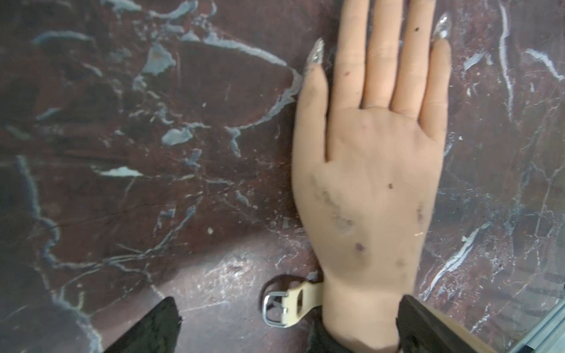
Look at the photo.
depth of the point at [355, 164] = 12.0 centimetres
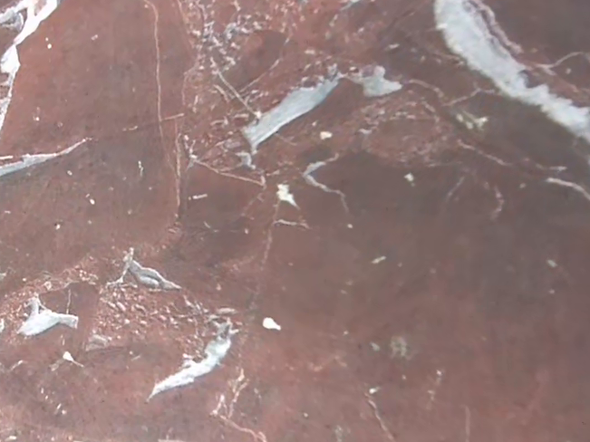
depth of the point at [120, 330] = 21.4 centimetres
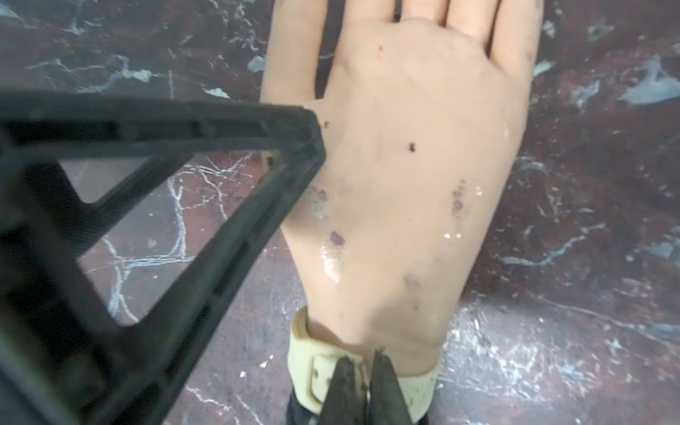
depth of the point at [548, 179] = 11.8 centimetres
